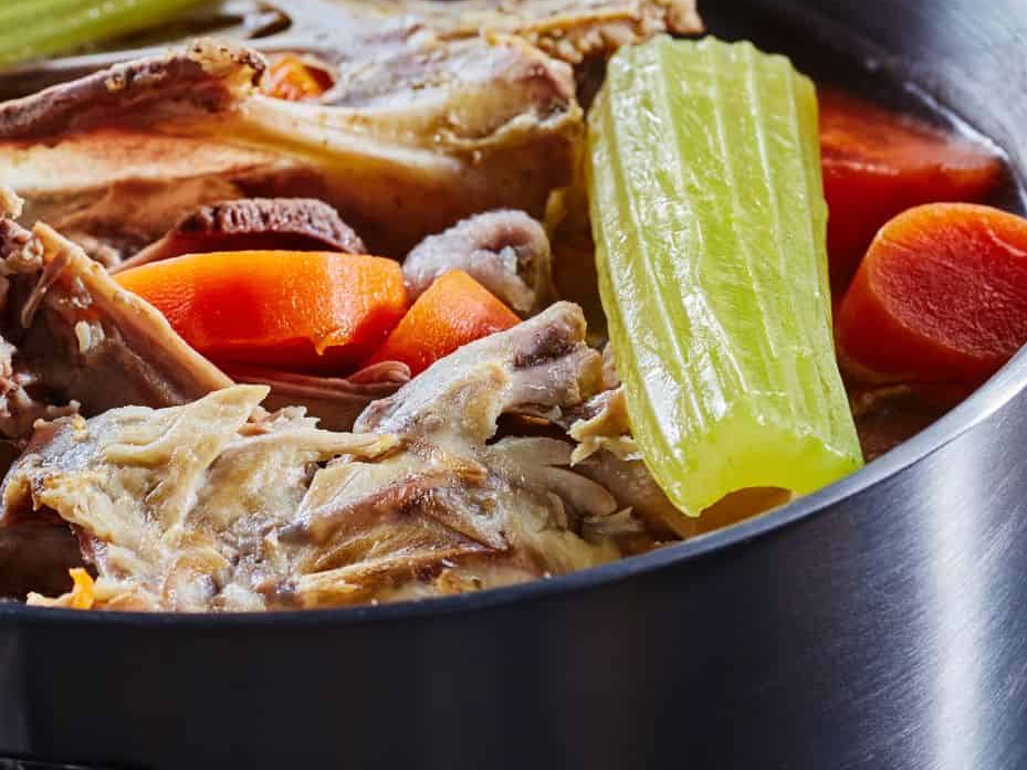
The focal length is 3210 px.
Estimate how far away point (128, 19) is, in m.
0.579
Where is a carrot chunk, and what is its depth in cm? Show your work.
Pixel: (275, 306)
Edge pixels: (116, 280), (400, 314)
Apparent size = sqrt((400 - 116)**2 + (314 - 280)**2) = 286 px
True size ~ 4.2 cm
Depth = focal length * true size / apparent size = 3210 * 4.2 / 286 = 47.1 cm
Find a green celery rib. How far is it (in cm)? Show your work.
Pixel: (719, 271)
Edge pixels: (683, 43), (751, 485)
Apparent size = sqrt((751 - 683)**2 + (485 - 43)**2) = 447 px
True size ~ 6.6 cm
Depth = focal length * true size / apparent size = 3210 * 6.6 / 447 = 47.4 cm
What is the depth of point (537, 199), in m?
0.516
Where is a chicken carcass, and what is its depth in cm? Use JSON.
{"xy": [255, 141], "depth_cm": 51.2}
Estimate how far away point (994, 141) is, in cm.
54.2
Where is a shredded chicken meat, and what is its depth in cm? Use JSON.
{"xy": [332, 489], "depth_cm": 43.6}
